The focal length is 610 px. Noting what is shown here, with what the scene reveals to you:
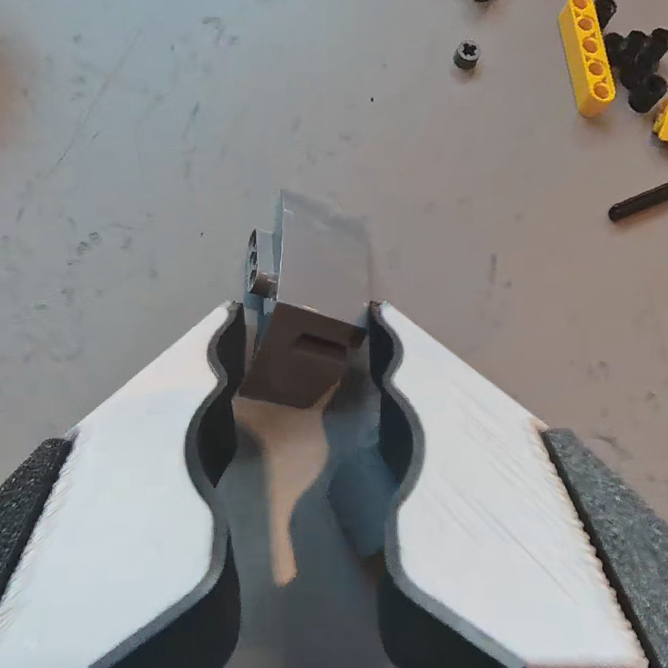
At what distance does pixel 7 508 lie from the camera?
0.078 metres

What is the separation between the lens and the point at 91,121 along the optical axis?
0.170 m

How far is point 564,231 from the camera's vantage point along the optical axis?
0.180m

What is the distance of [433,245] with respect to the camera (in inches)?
6.79

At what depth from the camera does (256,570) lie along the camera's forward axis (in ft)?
0.455

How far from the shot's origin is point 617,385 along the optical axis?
166 millimetres

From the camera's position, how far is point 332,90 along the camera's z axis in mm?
184
